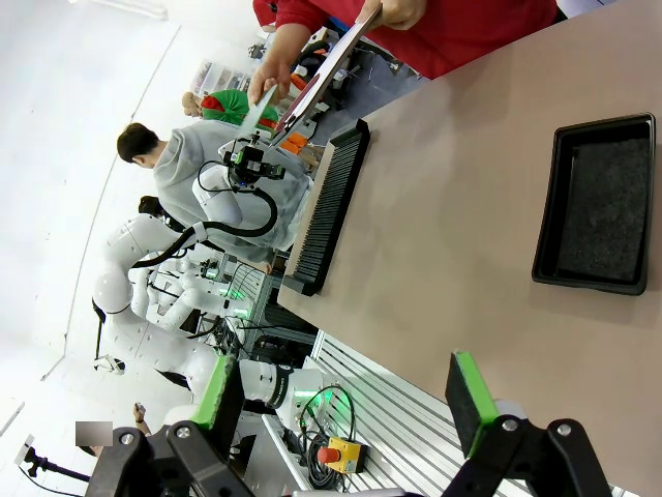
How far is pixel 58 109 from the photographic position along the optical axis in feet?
12.442

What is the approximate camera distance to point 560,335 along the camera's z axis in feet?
1.111

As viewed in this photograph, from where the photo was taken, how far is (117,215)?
4.509 meters

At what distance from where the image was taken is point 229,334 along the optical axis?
2.244 metres

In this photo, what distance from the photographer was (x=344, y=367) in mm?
1001

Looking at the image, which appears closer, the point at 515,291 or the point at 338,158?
the point at 515,291

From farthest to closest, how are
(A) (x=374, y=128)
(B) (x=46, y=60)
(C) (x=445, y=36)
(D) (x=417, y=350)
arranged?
1. (B) (x=46, y=60)
2. (A) (x=374, y=128)
3. (C) (x=445, y=36)
4. (D) (x=417, y=350)

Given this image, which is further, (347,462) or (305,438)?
(305,438)

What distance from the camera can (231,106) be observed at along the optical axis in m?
3.412

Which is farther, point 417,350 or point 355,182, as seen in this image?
point 355,182

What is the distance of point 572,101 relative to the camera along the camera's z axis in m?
0.392

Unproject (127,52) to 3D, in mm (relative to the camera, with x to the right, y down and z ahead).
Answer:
(-2883, -2874, 4120)

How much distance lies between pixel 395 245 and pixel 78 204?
5088 millimetres

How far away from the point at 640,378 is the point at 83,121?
5627 millimetres

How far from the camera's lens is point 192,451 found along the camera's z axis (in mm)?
88

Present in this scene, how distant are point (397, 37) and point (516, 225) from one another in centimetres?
49.1

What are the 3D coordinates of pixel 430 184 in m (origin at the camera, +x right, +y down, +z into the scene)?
(0.177, -0.129, 0.644)

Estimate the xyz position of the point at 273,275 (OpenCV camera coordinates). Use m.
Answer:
(-0.336, 0.110, 2.100)

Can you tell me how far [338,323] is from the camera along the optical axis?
0.791 meters

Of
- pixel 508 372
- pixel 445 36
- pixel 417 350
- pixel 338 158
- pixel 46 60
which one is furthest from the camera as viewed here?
pixel 46 60

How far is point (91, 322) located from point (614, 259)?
571.7 centimetres

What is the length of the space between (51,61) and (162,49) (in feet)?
5.561

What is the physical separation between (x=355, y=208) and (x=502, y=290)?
51.3 cm
